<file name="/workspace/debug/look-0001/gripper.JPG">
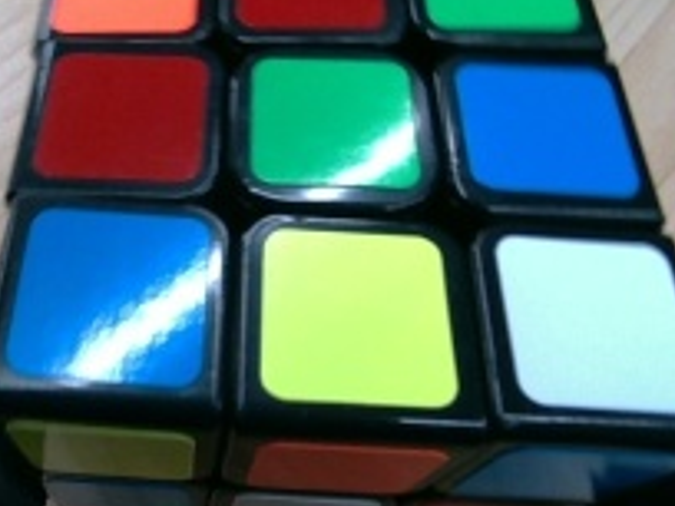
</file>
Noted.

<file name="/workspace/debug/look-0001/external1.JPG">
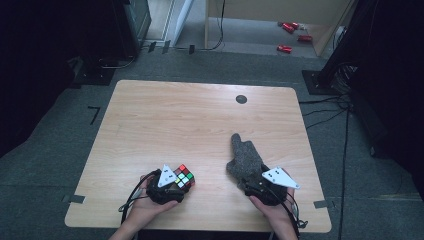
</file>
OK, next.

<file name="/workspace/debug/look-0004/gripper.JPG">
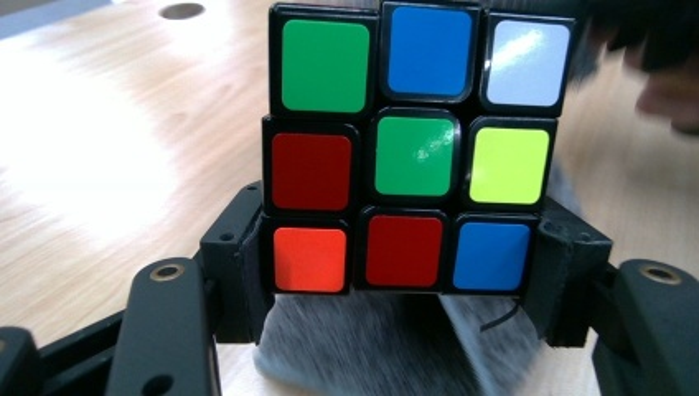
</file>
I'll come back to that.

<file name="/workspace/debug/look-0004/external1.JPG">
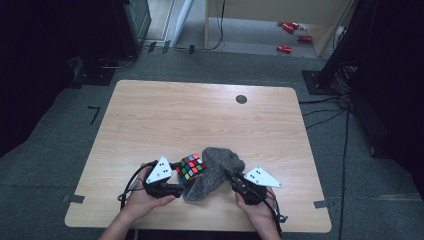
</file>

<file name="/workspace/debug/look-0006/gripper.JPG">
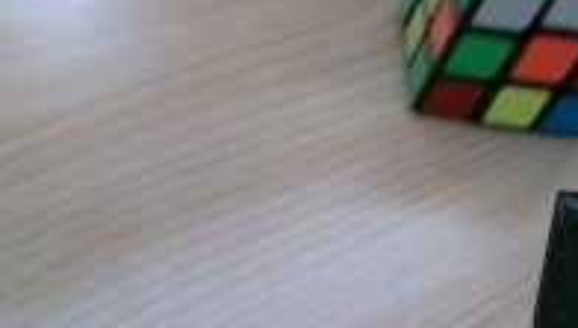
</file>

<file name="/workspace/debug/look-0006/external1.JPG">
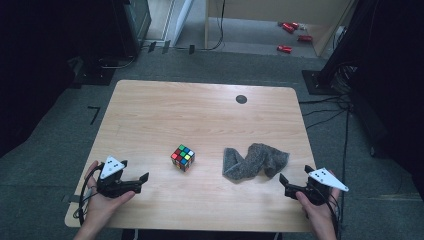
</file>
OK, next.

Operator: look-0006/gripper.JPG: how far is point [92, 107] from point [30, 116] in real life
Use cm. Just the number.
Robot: 1.9
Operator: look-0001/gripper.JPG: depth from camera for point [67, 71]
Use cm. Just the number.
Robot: 6.9
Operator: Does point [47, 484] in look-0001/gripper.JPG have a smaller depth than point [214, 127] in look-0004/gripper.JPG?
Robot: Yes.
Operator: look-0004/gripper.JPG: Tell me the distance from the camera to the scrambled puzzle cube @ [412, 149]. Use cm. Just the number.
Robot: 7.8
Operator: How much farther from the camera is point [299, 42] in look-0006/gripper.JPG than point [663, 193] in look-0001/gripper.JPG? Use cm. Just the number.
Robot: 8.0
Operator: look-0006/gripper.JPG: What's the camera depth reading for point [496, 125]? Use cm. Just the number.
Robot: 21.7
